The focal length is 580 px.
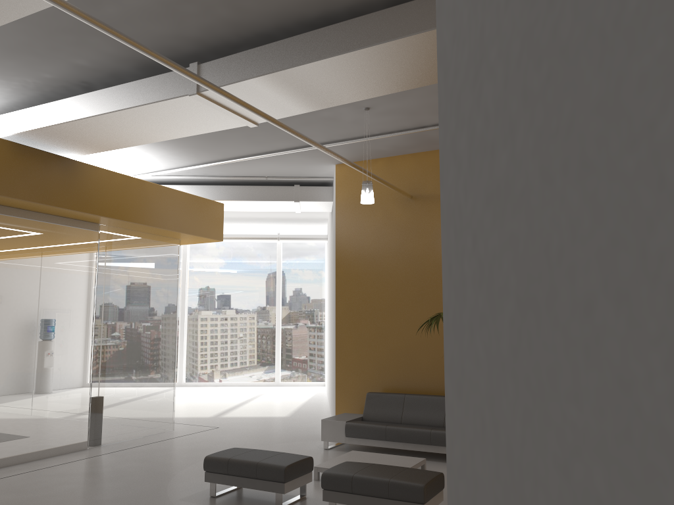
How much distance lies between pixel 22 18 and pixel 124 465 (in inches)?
207

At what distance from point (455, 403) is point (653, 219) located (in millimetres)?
960

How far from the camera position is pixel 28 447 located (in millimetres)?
7598

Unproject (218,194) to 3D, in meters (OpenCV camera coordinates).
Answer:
(-2.23, -1.09, 11.01)

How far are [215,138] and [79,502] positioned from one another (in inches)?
200

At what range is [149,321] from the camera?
957 cm

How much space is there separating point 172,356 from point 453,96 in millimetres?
9270

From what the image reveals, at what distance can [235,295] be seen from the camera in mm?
17640

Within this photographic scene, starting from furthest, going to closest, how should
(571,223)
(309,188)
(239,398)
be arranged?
(239,398), (309,188), (571,223)

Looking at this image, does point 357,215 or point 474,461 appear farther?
point 357,215

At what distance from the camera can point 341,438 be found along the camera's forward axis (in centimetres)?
822

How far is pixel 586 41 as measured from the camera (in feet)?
2.55

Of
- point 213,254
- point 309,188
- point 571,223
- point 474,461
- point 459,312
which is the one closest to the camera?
point 571,223

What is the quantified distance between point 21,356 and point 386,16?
6236 mm

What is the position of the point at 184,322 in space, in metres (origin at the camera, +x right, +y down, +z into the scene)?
(-4.55, 2.09, 17.44)

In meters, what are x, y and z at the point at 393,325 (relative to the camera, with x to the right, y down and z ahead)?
(0.89, 1.15, 9.15)

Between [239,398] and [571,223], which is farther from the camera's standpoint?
[239,398]

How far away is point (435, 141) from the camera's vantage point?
8.72 m

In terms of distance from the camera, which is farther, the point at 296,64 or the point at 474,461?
the point at 296,64

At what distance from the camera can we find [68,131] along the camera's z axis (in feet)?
22.6

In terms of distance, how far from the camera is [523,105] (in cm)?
101

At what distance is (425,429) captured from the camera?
7.67m

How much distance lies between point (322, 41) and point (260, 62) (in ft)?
2.17
